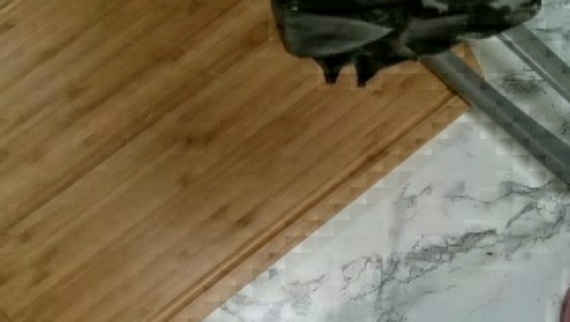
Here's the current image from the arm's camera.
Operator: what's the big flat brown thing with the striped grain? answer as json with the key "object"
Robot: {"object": "wooden cutting board"}
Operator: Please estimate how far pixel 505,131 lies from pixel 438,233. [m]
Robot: That's roughly 0.088 m.
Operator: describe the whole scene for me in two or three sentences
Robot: a brown wooden board with a visible grain and a groove near its edge lies on a white marble-patterned surface with grey veins. a black gripper pokes in from the top, and some grey strips run across the right side.
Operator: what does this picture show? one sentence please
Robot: a black gripper above a wooden board on a white marble-look surface.
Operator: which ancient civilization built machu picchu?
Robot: the inca
